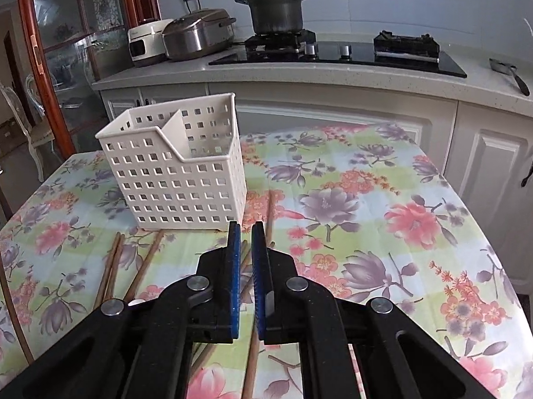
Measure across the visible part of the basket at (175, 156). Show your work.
Actual size ≈ 16.1 cm
Edges: (163, 102), (179, 229)
Size in the image = √((179 - 163)² + (229 - 102)²) = 128 px
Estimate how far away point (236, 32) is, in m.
1.315
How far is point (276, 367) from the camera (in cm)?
17.7
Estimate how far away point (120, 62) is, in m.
1.538
